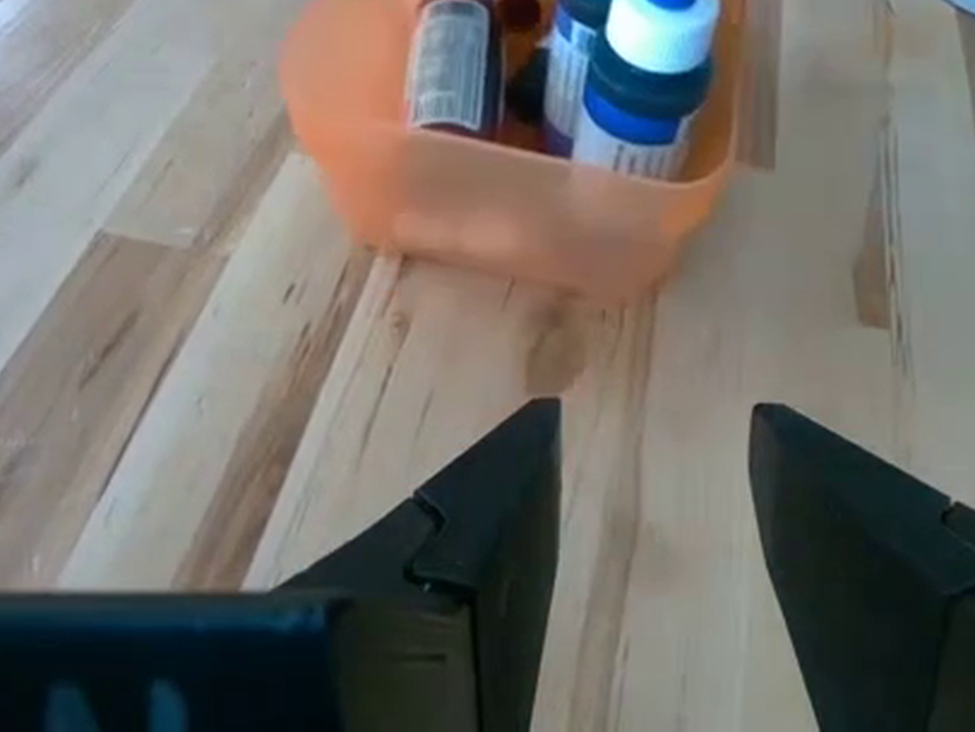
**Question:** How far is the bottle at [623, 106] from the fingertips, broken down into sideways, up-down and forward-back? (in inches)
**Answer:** Left: 0.2 inches / up: 1.4 inches / forward: 4.8 inches.

